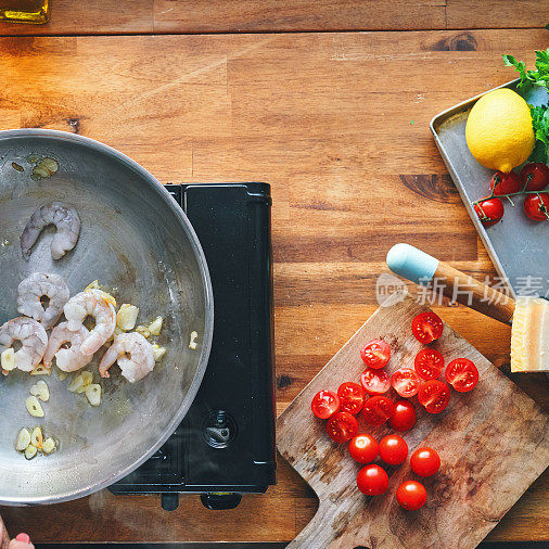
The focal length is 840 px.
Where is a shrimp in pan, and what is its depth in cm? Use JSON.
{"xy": [96, 311], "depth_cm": 71.8}
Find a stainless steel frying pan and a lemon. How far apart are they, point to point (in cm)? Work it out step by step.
Stainless steel frying pan: pixel (101, 253), depth ≈ 75.2 cm
Lemon: pixel (500, 130), depth ≈ 76.6 cm
Gap across the image ≈ 37.9 cm
Depth gap = 76.6 − 75.2 = 1.4 cm
Total distance = √(gap across the image² + depth gap²) = √(37.9² + 1.4²) = 37.9 cm
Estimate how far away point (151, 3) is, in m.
0.84
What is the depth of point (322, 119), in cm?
82.6
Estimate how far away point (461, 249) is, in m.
0.82
